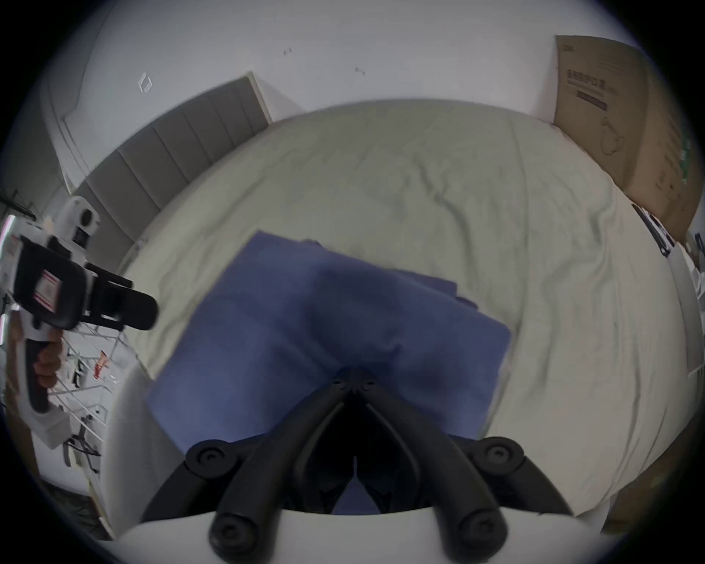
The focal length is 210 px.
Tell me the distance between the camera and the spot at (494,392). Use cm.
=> approx. 10.6 cm
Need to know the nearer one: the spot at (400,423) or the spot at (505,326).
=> the spot at (400,423)
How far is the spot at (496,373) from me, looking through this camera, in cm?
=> approx. 11.2 cm
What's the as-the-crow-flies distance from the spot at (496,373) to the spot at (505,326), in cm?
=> approx. 3.7 cm
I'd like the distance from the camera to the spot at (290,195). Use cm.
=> approx. 28.9 cm
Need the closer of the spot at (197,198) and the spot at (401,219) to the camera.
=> the spot at (401,219)
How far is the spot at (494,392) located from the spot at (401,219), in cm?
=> approx. 18.1 cm
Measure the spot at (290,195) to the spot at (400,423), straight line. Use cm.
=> approx. 31.1 cm
